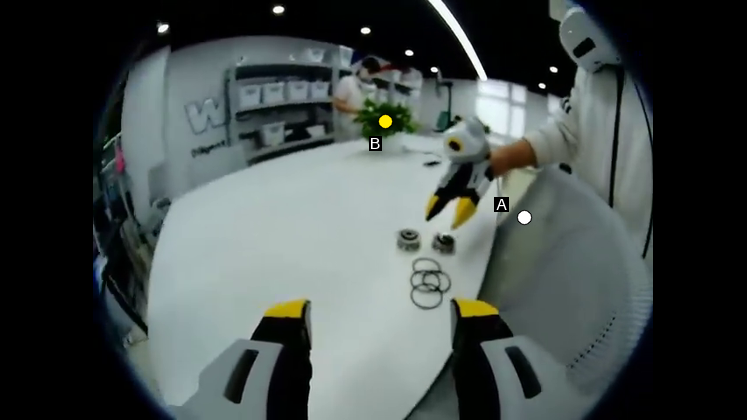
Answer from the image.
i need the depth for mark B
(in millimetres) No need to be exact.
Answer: 846 millimeters
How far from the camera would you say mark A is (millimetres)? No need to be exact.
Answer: 292 millimeters
